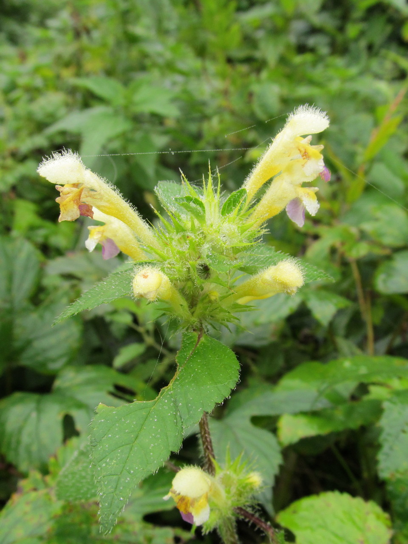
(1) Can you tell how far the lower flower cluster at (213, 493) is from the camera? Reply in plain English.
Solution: The distance from the camera to the lower flower cluster at (213, 493) is 4.1 in.
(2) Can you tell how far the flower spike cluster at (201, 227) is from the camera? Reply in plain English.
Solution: The distance from the camera to the flower spike cluster at (201, 227) is 3.9 in.
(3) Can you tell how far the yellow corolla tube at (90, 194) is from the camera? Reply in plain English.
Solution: The distance from the camera to the yellow corolla tube at (90, 194) is 4.0 in.
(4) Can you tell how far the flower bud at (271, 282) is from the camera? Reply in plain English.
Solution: The distance from the camera to the flower bud at (271, 282) is 3.9 in.
